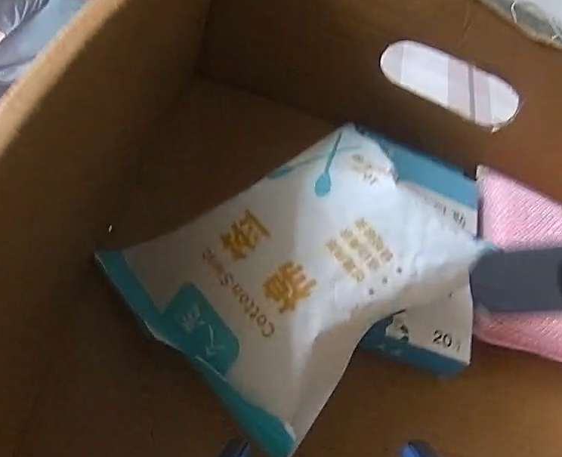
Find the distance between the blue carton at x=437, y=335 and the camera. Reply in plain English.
Around 9.4 inches.
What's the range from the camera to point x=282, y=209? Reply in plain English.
The depth is 8.9 inches.
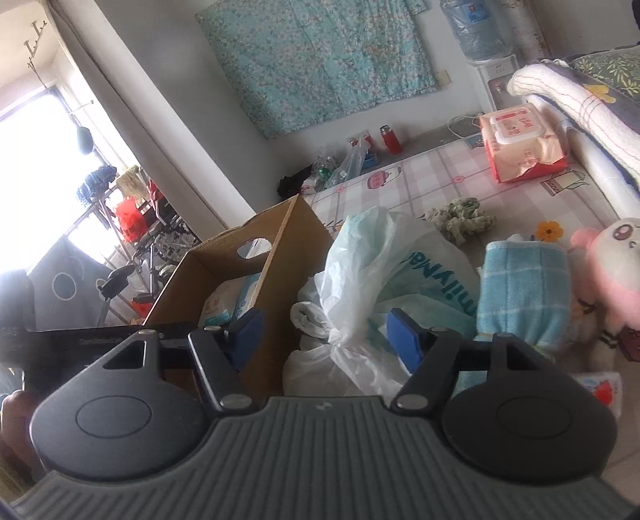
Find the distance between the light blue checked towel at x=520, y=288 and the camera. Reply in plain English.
Around 7.0 inches.
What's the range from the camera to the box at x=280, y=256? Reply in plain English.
The depth is 14.5 inches.
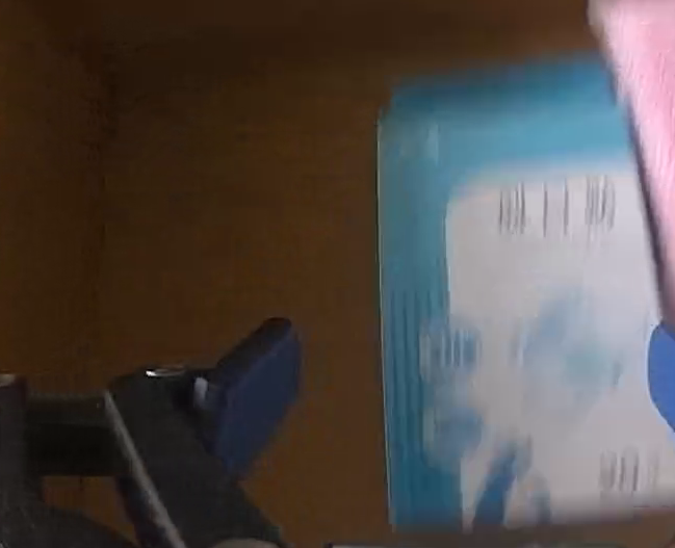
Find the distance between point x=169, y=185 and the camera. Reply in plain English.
Around 11.2 inches.
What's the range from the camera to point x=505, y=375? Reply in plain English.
The depth is 8.3 inches.
